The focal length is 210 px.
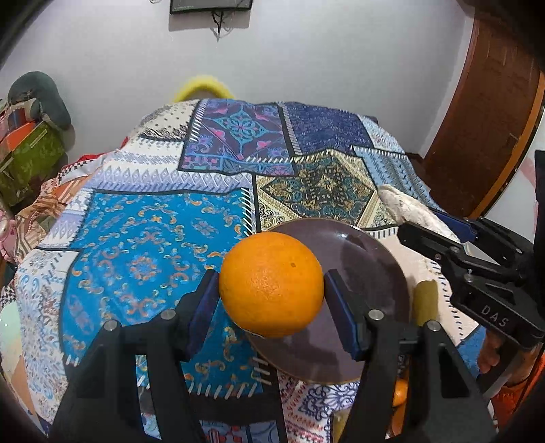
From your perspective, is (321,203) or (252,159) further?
(252,159)

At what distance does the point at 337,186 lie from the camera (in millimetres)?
326

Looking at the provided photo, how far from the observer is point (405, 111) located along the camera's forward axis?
1312 mm

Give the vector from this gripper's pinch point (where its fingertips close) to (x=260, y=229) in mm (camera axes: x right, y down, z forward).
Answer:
(-16, -23, 133)

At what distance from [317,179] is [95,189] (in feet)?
1.177

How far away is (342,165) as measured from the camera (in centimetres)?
36.4

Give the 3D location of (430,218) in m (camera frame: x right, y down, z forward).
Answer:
(0.107, -0.001, 0.114)

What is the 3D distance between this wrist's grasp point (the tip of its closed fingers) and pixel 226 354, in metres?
0.090

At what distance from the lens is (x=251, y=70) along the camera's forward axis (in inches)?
36.31

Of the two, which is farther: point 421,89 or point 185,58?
point 421,89

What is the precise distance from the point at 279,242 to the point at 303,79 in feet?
4.084

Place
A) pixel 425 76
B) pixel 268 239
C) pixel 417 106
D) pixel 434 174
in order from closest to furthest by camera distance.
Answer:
1. pixel 268 239
2. pixel 425 76
3. pixel 417 106
4. pixel 434 174

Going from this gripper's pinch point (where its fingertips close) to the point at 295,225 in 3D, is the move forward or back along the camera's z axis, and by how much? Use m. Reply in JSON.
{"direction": "forward", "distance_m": 0.122}

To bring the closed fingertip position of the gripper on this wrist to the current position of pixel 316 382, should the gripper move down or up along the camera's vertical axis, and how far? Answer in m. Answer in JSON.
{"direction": "down", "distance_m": 0.097}

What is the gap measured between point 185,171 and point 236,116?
0.639 feet

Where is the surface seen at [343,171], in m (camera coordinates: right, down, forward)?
(0.127, -0.087, 0.357)

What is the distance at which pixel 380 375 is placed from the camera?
0.150 ft

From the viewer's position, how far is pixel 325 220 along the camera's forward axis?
0.855 ft

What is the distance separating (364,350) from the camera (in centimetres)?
6.3

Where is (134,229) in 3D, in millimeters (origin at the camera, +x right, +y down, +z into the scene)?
(-166, 12, 211)

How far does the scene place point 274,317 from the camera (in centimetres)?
9.3

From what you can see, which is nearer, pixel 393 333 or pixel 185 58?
pixel 393 333

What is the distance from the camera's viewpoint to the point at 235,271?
10.4 cm

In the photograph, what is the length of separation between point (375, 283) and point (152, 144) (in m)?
0.394

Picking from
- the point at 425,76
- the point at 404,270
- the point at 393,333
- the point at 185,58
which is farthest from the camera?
the point at 425,76

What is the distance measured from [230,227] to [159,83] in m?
1.074

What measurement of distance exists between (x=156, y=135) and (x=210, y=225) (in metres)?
0.213
